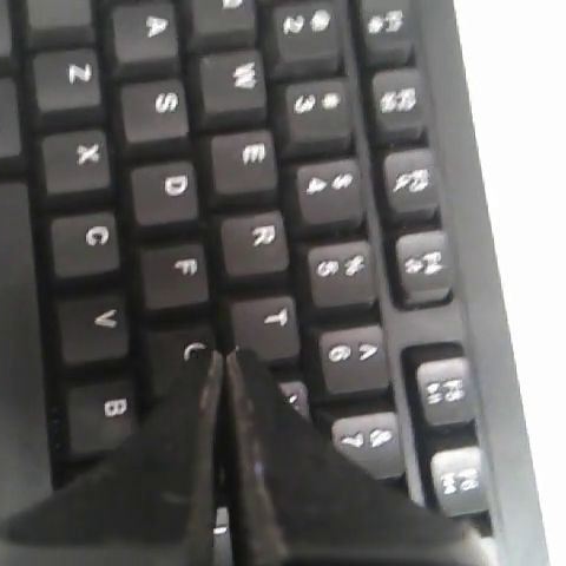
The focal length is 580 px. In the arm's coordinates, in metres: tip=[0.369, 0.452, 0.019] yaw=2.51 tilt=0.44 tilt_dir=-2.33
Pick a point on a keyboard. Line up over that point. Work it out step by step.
Keyboard: at (126, 188)
Where the gripper would land: (219, 414)
Error right in the image ~ -0.022 m
Error up in the image ~ 0.051 m
Image right, in the arm's axes = (cos(yaw), sin(yaw)) = (cos(2.51), sin(2.51)) = (-0.807, 0.590)
Image up, in the arm's axes = (-sin(yaw), cos(yaw)) = (-0.590, -0.807)
Move = error right * image right + error up * image up = -0.022 * (-0.807, 0.590) + 0.051 * (-0.590, -0.807) = (-0.012, -0.054) m
Target = tip + move = (0.369, 0.452) + (-0.012, -0.054) = (0.357, 0.398) m
Length of the move = sqrt((-0.012)**2 + (-0.054)**2) = 0.055 m
Already lined up (within 0.02 m)? 0.055 >= 0.02, so no
